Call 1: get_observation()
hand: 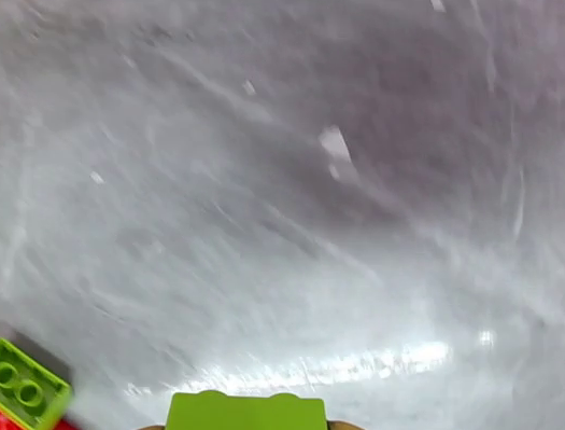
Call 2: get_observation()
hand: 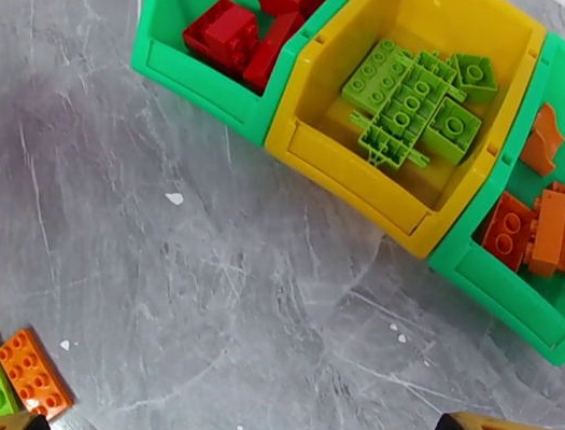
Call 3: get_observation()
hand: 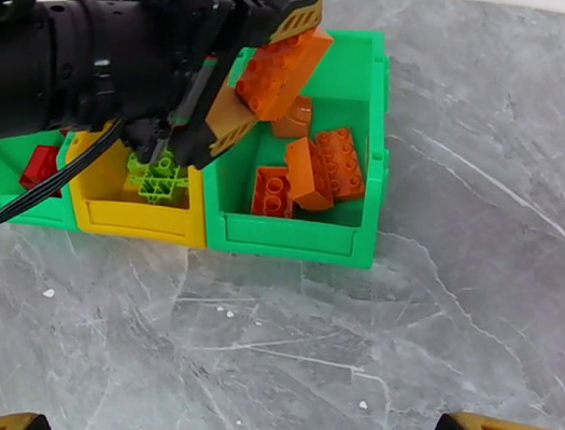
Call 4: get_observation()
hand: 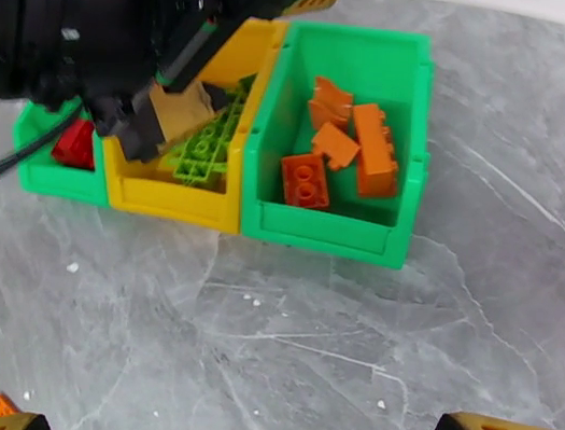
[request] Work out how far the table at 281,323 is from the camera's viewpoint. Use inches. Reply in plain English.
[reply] That's 12.9 inches.
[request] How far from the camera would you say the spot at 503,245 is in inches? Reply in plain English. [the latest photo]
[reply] Approximately 12.8 inches.
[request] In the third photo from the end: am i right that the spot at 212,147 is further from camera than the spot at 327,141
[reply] Yes.
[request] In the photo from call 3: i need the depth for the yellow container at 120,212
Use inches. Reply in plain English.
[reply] Depth: 13.4 inches.
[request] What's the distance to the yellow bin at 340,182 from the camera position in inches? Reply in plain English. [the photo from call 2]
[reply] The yellow bin at 340,182 sits about 10.4 inches away.
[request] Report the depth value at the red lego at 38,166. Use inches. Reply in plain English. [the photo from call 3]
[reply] Around 14.8 inches.
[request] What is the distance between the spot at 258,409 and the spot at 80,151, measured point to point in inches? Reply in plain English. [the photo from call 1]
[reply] Estimated: 6.0 inches.
